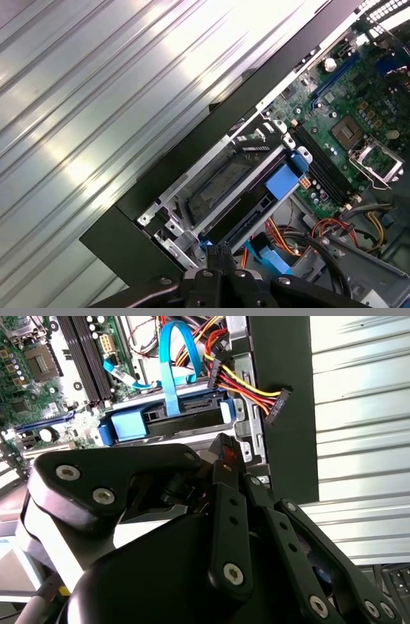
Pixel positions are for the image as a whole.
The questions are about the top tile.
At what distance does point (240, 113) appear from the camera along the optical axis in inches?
7.63

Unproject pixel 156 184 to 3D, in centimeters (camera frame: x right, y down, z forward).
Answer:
(-3.5, 1.9, 18.6)

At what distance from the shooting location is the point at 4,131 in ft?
1.068

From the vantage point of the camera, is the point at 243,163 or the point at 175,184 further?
the point at 243,163

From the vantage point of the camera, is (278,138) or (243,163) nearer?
(278,138)

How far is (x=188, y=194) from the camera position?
0.360 m

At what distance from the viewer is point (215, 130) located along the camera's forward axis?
0.191 metres

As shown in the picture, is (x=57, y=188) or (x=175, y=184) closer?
(x=175, y=184)

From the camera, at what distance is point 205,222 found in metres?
0.212

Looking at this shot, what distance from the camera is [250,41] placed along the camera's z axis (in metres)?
0.374

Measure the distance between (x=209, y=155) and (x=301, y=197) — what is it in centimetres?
23.9

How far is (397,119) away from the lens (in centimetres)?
39.2

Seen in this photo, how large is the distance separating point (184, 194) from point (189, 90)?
0.488 feet

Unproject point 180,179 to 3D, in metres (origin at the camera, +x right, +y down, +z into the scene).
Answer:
(-0.018, 0.017, 0.194)

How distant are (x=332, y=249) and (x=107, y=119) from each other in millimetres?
357

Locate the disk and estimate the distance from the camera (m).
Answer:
(256, 205), 0.219 m

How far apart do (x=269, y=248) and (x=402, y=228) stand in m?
0.360

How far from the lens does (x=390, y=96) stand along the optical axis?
390 millimetres
